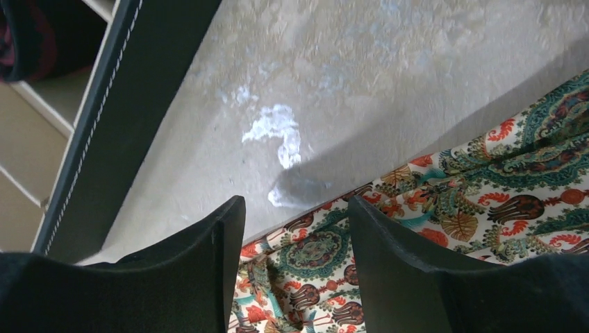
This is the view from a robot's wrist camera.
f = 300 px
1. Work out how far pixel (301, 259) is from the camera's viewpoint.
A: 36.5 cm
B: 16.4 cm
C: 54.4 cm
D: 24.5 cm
B
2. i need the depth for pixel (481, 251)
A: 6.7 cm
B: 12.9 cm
B
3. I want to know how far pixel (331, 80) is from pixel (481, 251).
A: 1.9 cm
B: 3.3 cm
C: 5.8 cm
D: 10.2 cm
D
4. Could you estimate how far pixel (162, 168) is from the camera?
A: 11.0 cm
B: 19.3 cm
B
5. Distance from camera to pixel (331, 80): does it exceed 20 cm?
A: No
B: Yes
A
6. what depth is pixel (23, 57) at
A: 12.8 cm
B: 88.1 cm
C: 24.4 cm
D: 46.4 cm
A
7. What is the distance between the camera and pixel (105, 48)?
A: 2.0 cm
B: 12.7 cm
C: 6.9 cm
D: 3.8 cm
B
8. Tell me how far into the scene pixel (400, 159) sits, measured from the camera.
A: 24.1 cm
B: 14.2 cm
B
